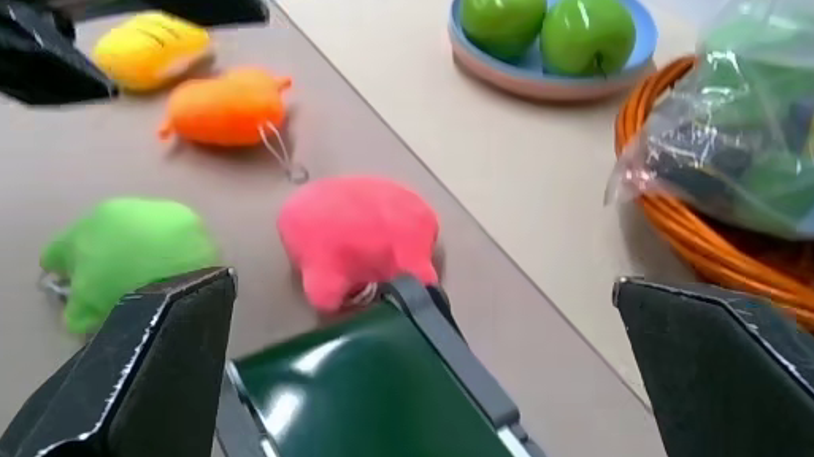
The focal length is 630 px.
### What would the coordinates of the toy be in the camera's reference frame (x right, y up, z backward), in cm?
(-13.5, 0.4, -33.0)

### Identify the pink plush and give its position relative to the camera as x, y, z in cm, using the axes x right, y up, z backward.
(-1.6, 1.2, -34.4)

